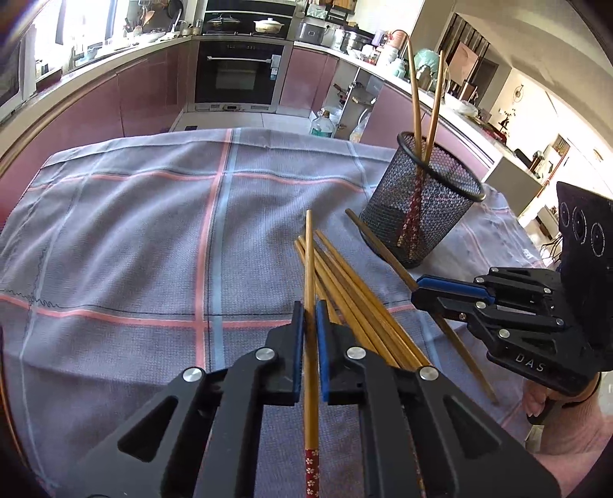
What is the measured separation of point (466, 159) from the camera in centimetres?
66.2

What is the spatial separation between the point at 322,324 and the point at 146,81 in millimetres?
1329

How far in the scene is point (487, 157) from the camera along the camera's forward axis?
573 millimetres

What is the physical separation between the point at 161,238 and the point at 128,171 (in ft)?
0.361

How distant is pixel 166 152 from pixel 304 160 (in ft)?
0.539

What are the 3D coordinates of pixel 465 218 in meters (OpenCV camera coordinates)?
(0.242, -0.045, 0.302)

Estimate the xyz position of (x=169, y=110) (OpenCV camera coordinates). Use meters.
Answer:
(-1.017, -1.006, 1.287)

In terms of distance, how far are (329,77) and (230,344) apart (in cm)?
224.3

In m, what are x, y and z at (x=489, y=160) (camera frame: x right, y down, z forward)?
(0.599, -0.288, 0.566)

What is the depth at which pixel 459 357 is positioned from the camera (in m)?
0.160

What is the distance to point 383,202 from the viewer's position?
7.43 inches

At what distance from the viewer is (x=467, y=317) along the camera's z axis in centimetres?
11.5

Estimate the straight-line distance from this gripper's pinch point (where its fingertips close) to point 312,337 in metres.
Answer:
0.023

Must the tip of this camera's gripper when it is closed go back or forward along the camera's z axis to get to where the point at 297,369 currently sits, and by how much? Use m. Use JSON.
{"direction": "back", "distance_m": 0.054}

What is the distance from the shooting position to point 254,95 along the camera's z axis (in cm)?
185.2

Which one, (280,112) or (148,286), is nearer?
(148,286)

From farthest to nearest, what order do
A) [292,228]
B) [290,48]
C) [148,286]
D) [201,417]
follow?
[290,48]
[292,228]
[148,286]
[201,417]

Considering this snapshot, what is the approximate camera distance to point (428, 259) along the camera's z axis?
224 mm

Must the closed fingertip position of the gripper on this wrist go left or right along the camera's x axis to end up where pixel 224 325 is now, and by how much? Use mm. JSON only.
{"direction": "left", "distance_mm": 52}

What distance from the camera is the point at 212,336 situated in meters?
0.129

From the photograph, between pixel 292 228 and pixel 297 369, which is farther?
pixel 292 228

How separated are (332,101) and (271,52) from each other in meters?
0.732

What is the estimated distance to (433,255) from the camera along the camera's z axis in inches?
9.08

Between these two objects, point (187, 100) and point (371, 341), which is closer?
point (371, 341)

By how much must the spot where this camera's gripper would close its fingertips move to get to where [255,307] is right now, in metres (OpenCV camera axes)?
(-0.034, 0.004, 0.019)

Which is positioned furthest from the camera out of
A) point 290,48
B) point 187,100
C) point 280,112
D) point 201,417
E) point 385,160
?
point 280,112

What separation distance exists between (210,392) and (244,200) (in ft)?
0.549
